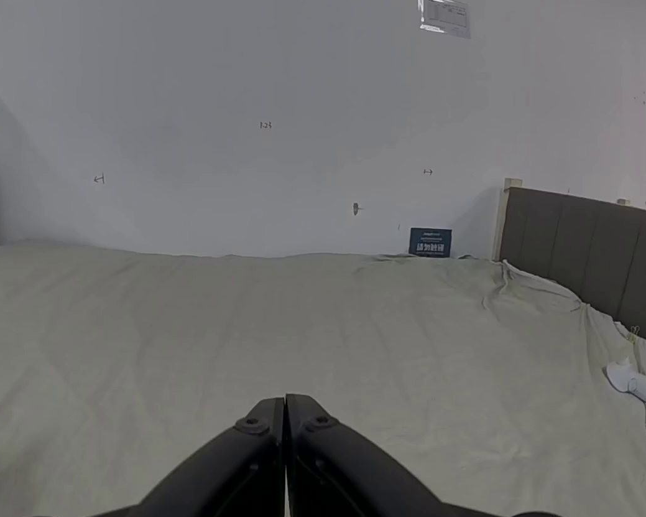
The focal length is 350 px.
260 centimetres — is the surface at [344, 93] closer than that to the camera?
yes
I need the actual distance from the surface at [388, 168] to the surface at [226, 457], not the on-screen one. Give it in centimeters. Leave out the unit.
126.9
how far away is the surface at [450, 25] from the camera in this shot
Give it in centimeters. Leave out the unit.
113.3
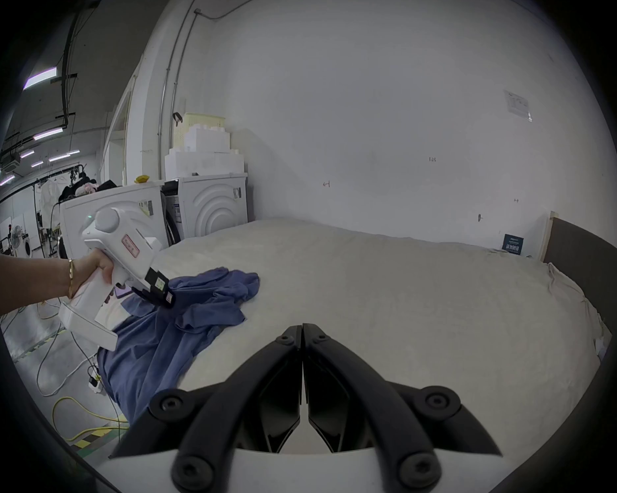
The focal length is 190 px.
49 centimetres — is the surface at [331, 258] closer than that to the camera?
no
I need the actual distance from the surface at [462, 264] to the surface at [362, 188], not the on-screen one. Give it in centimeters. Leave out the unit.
70.3
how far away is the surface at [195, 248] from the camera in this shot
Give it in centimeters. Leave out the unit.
71.9
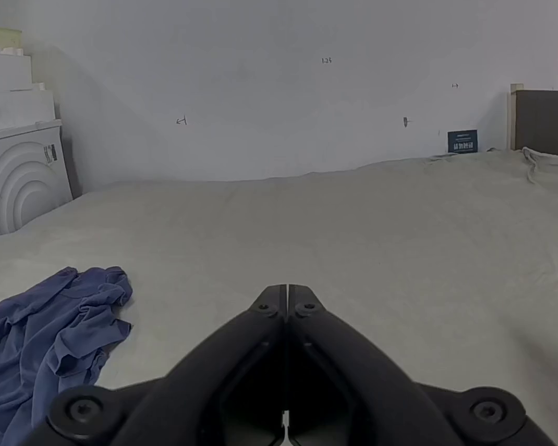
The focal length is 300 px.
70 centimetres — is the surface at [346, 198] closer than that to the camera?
no
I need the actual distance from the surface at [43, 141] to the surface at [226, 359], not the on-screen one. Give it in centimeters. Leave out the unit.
137.4
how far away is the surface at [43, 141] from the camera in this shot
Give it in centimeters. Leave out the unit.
96.6
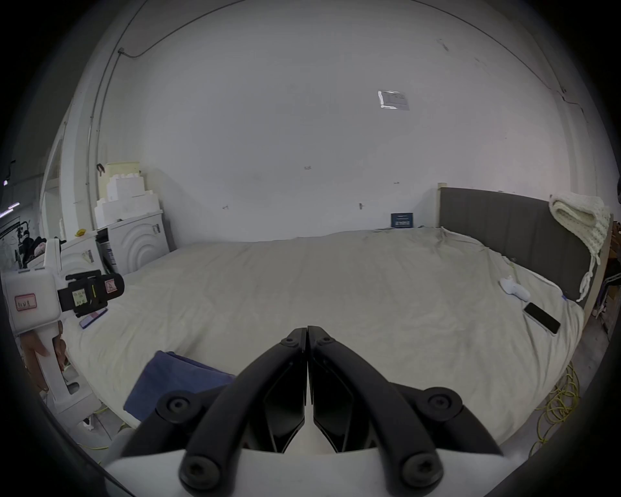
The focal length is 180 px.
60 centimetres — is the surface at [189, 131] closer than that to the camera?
no
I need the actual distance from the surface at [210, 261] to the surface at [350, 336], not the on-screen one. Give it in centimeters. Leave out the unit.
81.4
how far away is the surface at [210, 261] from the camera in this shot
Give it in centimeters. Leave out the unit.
88.5
